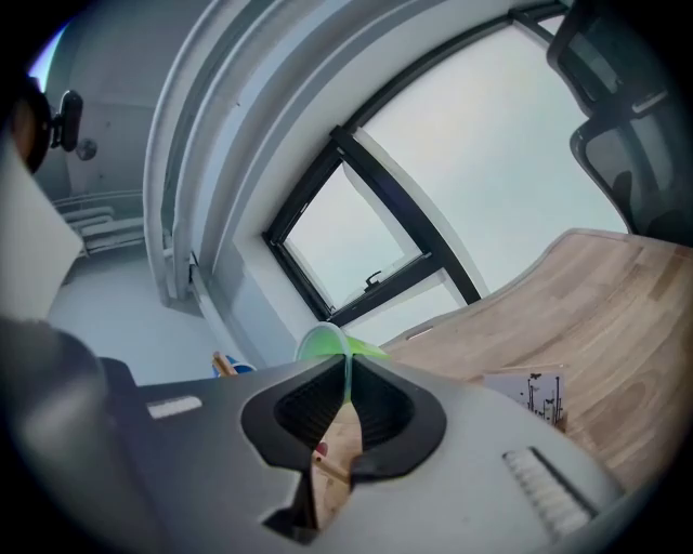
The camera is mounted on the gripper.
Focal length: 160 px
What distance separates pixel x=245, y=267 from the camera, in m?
Its depth is about 1.010 m.
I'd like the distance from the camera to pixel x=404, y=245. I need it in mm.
874 mm from the camera.
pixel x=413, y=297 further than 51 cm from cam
Yes
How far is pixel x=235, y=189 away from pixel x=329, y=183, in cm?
Approximately 64.0 cm.
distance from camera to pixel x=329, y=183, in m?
It's 0.932 m away.
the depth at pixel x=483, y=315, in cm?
39.4 cm.
